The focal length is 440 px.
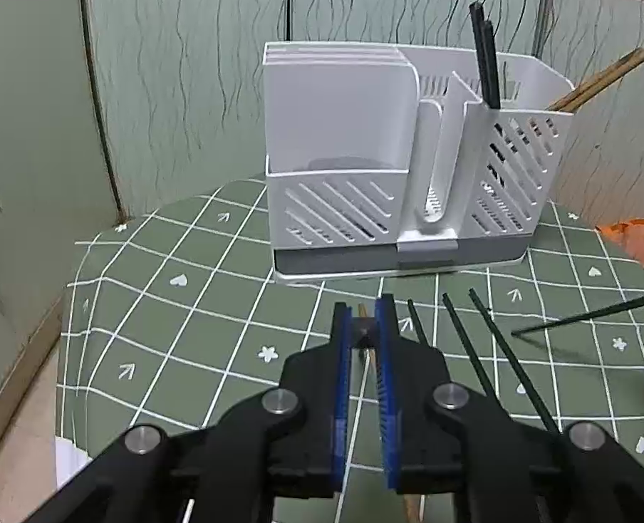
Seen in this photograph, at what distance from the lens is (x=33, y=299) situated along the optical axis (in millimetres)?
756

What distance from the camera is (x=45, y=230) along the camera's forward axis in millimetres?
776

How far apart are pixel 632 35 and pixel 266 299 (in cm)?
77.8

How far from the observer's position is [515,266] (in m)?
0.40

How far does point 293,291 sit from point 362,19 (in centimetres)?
54.6

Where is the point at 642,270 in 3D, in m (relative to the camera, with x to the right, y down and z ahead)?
(0.350, 0.020, 0.388)

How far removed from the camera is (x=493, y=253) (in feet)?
1.26

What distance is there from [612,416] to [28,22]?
38.84 inches

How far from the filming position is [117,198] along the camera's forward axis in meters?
1.03

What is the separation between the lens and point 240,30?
0.72 meters

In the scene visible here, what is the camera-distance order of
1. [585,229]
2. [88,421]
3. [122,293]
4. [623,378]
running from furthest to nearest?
[585,229], [122,293], [623,378], [88,421]

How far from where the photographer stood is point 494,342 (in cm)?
33.0

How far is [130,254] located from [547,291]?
0.40 meters

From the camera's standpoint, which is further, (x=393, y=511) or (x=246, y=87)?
(x=246, y=87)

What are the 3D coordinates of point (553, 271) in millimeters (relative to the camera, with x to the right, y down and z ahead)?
(230, 14, 395)

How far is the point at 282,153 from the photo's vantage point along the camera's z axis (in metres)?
0.32

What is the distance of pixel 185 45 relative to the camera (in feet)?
2.46

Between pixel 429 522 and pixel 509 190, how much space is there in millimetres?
262

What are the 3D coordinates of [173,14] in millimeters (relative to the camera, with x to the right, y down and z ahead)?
(-297, -461, 709)

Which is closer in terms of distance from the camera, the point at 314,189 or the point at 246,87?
the point at 314,189

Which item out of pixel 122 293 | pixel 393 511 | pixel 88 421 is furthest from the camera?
pixel 122 293

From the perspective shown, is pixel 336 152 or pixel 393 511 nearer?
pixel 393 511

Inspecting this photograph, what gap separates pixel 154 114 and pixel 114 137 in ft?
0.45
